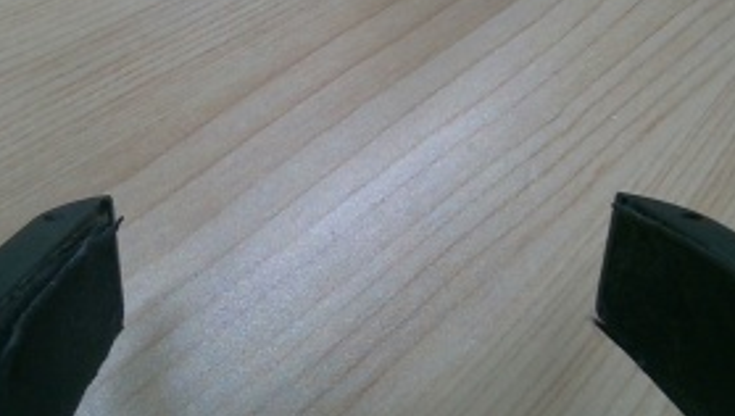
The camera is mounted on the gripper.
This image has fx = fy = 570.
depth gap the spot at pixel column 551, row 251 vs the spot at pixel column 346, row 396 ... 0.9in
